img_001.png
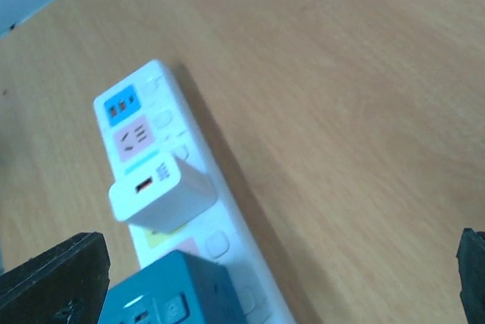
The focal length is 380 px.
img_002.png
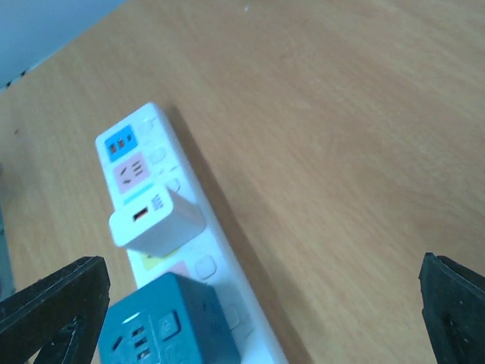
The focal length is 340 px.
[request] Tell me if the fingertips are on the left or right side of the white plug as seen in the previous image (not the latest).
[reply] Right.
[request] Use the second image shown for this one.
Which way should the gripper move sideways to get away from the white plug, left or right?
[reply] Right.
